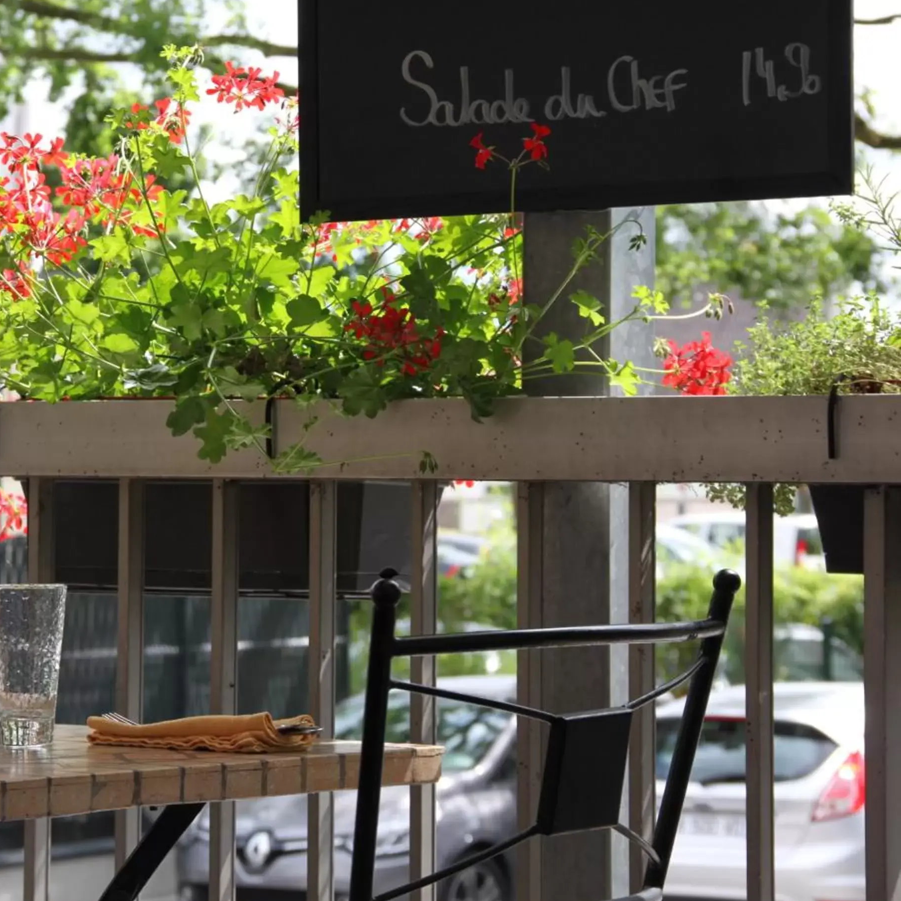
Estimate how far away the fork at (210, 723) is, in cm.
434.2
